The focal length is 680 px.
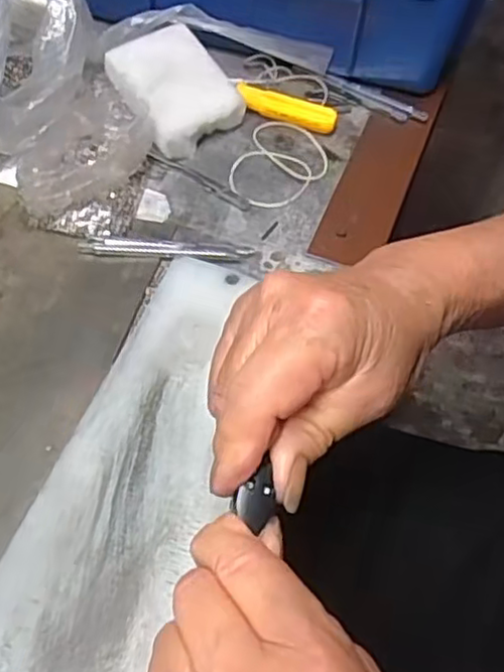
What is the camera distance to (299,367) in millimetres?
222

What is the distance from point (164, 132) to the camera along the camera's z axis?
0.41 m

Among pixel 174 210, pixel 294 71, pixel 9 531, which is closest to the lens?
pixel 9 531

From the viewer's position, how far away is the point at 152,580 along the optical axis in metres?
0.27

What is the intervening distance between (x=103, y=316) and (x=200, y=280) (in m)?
0.06

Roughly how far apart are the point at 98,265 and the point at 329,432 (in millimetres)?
186

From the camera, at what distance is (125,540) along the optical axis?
28.2 centimetres

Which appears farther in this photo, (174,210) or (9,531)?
(174,210)

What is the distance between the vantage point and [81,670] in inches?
9.96

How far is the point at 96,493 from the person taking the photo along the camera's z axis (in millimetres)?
292

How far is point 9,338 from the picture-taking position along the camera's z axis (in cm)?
34.0

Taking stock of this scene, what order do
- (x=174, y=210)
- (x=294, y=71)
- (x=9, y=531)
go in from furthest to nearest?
(x=294, y=71), (x=174, y=210), (x=9, y=531)

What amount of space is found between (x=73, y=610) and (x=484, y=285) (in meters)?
0.21

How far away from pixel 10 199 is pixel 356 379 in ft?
0.83

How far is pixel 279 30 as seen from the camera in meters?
0.45

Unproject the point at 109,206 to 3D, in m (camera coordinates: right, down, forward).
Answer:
(-0.085, -0.076, 0.387)

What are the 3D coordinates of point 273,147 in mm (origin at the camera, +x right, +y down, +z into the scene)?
(11, -119, 431)

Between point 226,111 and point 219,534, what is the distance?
29.0 centimetres

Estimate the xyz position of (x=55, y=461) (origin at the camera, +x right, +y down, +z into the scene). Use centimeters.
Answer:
(-9.1, 5.7, 30.4)

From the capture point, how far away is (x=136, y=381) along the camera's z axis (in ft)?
1.05

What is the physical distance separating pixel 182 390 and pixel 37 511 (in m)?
0.09

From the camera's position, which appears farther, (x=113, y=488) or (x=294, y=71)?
(x=294, y=71)
